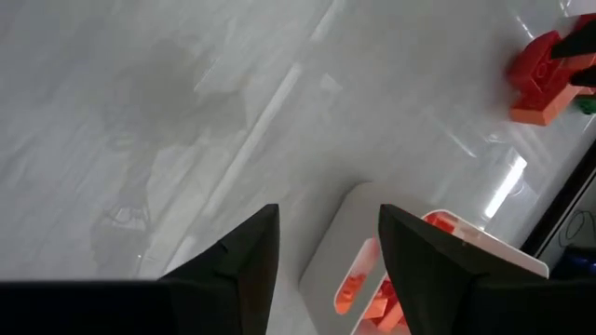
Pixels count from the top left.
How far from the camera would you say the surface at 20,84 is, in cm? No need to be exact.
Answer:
~16 cm.
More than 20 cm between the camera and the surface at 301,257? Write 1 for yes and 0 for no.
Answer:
1
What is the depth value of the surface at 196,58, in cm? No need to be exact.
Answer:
~19 cm.
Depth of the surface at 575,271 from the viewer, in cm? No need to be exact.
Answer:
~43 cm.
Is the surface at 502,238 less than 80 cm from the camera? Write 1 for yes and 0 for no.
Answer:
1
